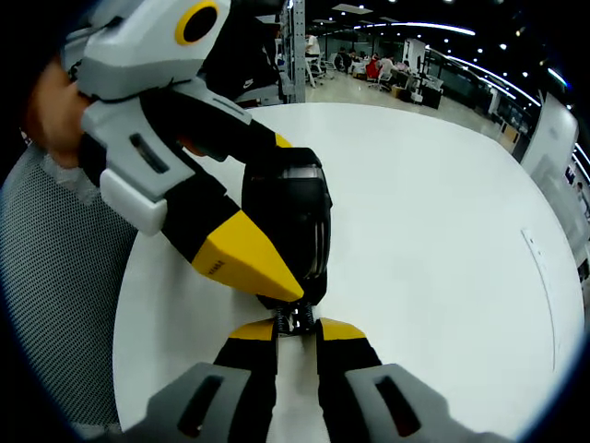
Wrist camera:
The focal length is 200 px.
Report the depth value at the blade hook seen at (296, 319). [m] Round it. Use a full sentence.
The distance between the lens and the blade hook seen at (296, 319) is 0.11 m.
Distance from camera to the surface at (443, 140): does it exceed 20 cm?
yes
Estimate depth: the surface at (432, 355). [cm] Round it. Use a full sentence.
The range from the camera to the surface at (432, 355) is 10 cm.
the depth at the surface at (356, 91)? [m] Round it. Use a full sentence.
The surface at (356, 91) lies at roughly 3.09 m from the camera.
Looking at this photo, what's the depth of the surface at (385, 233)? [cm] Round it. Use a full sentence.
Relative to the camera, the surface at (385, 233) sits at a depth of 17 cm.
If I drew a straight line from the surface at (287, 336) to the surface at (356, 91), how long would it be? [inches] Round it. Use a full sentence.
Measured point to point, the surface at (287, 336) and the surface at (356, 91) are 168 in apart.
